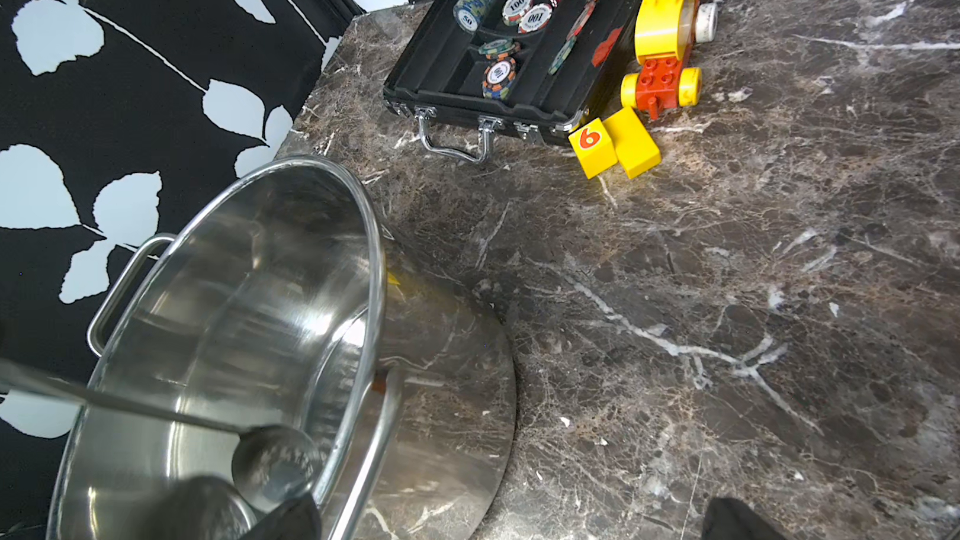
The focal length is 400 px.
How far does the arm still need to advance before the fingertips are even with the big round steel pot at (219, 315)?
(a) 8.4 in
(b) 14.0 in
a
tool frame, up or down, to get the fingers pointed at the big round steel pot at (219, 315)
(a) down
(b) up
a
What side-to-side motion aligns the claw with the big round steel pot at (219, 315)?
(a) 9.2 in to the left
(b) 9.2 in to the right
a
